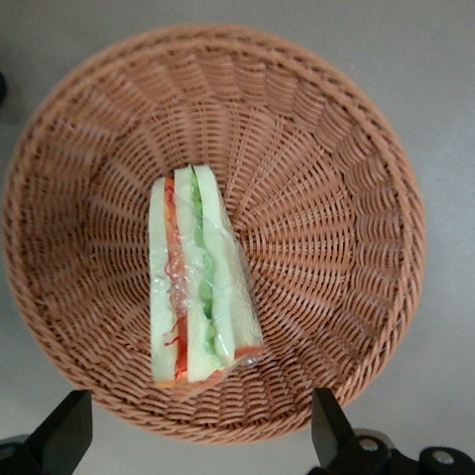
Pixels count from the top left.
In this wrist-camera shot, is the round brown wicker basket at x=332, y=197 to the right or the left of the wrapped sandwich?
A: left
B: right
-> B
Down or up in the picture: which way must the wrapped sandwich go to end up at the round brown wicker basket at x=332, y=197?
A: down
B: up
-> B
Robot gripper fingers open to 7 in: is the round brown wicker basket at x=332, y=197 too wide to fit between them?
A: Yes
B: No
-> A
